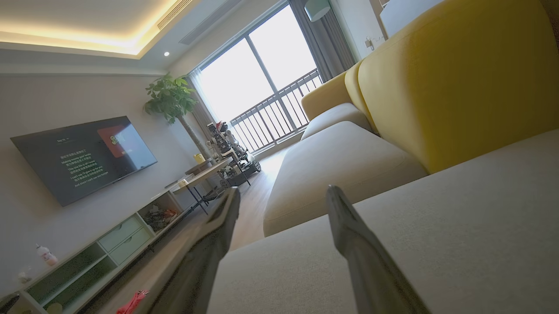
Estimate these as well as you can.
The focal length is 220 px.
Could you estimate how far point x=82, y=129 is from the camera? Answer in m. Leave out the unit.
2.30
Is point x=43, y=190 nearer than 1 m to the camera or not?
no
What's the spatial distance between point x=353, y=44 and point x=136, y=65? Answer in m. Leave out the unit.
3.38
